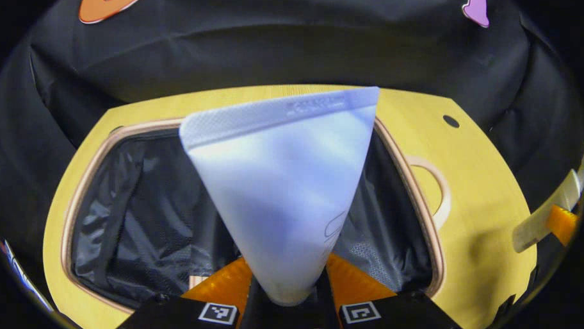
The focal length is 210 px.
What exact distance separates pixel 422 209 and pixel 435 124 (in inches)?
13.39

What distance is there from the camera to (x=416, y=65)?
0.390 m

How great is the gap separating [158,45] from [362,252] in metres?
0.541

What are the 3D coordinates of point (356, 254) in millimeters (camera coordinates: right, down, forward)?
(69, 109, 188)

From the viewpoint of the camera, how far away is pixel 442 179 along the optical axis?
294 mm

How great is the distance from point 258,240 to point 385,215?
0.200 m

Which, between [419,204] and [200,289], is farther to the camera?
[419,204]

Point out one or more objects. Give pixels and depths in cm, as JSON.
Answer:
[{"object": "white squeeze tube", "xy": [283, 190], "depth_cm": 5.3}, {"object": "pale handle", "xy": [437, 190], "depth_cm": 27.9}]

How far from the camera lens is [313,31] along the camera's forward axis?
321mm

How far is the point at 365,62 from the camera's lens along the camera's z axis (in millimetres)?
391

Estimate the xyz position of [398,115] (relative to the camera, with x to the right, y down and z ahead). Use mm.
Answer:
(242, -126, 403)

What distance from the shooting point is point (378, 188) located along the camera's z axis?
24.0 centimetres

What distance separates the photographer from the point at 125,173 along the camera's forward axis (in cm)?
22.6

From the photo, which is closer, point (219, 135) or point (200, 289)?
point (219, 135)

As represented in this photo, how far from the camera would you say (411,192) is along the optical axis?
0.677 ft

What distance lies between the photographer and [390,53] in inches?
14.40

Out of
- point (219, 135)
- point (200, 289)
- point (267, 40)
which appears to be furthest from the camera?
point (267, 40)

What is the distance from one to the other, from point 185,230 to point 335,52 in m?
0.448
